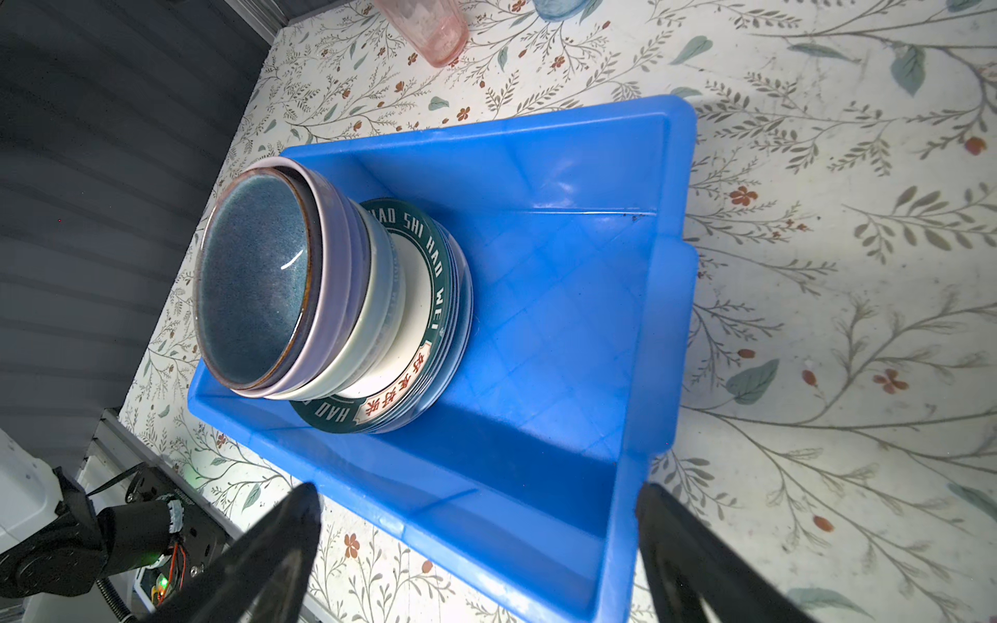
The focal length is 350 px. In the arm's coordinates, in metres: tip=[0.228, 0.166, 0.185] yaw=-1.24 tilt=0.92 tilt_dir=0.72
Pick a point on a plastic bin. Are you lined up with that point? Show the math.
Plastic bin: pixel (503, 483)
Where the gripper would land if lowered straight down: (586, 467)
Gap right in the picture ~ -0.060 m
Gap up in the picture ~ -0.011 m
Picture right, in the arm's axes = (cos(yaw), sin(yaw)) = (cos(-1.24), sin(-1.24)) = (0.325, -0.946)
Picture up, in the arm's axes = (-sin(yaw), cos(yaw)) = (0.946, 0.325)
Move = gap right * picture right + gap up * picture up = -0.060 * (0.325, -0.946) + (-0.011) * (0.946, 0.325) = (-0.030, 0.053) m
Target = tip + move = (0.228, 0.166) + (-0.030, 0.053) = (0.198, 0.219) m
Length of the move = sqrt((-0.030)**2 + 0.053**2) = 0.061 m
Lined up (within 0.02 m)? 0.061 >= 0.02, so no
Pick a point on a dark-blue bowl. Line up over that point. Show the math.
Dark-blue bowl: pixel (257, 269)
Where the gripper would land if lowered straight down: (586, 467)
Gap right in the picture ~ -0.236 m
Gap up in the picture ~ 0.143 m
Picture right, in the arm's axes = (cos(yaw), sin(yaw)) = (cos(-1.24), sin(-1.24)) = (0.325, -0.946)
Picture up, in the arm's axes = (-sin(yaw), cos(yaw)) = (0.946, 0.325)
Move = gap right * picture right + gap up * picture up = -0.236 * (0.325, -0.946) + 0.143 * (0.946, 0.325) = (0.059, 0.270) m
Target = tip + move = (0.228, 0.166) + (0.059, 0.270) = (0.287, 0.436) m
Length of the move = sqrt(0.059**2 + 0.270**2) = 0.276 m
Lined up before the move (within 0.02 m)? 0.276 >= 0.02, so no
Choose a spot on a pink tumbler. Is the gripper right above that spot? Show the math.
Pink tumbler: pixel (431, 22)
Where the gripper would land if lowered straight down: (586, 467)
Gap right in the picture ~ -0.109 m
Gap up in the picture ~ 0.413 m
Picture right, in the arm's axes = (cos(yaw), sin(yaw)) = (cos(-1.24), sin(-1.24)) = (0.325, -0.946)
Picture up, in the arm's axes = (-sin(yaw), cos(yaw)) = (0.946, 0.325)
Move = gap right * picture right + gap up * picture up = -0.109 * (0.325, -0.946) + 0.413 * (0.946, 0.325) = (0.355, 0.237) m
Target = tip + move = (0.228, 0.166) + (0.355, 0.237) = (0.583, 0.403) m
Length of the move = sqrt(0.355**2 + 0.237**2) = 0.427 m
Lined up (within 0.02 m)? 0.427 >= 0.02, so no
